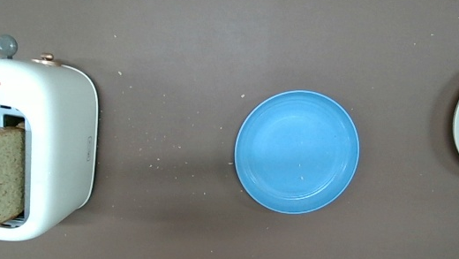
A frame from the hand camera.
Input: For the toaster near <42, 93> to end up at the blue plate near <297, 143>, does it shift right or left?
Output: Right
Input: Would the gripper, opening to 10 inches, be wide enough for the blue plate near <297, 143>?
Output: Yes
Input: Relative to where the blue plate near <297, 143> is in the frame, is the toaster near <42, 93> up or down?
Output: Up
